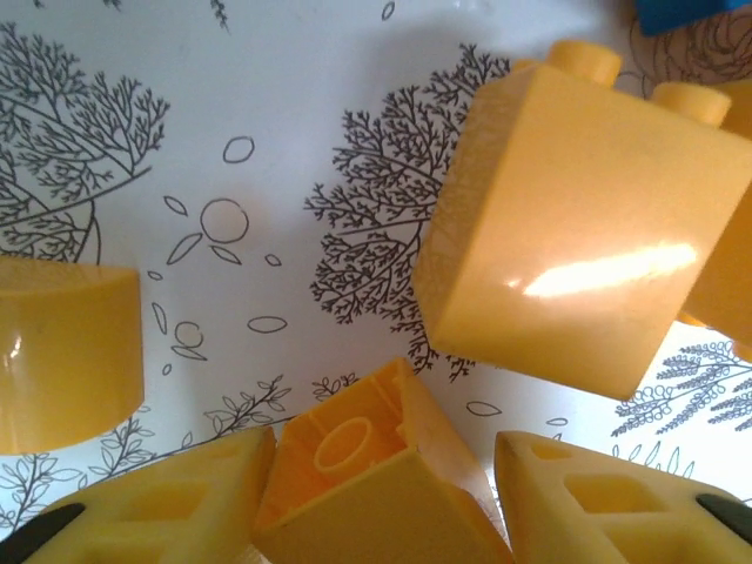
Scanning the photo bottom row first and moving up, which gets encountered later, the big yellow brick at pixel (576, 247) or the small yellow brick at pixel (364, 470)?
The big yellow brick.
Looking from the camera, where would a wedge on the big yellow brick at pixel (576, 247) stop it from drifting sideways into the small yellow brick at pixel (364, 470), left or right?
Left.
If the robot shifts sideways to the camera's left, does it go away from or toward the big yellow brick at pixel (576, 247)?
Away from.
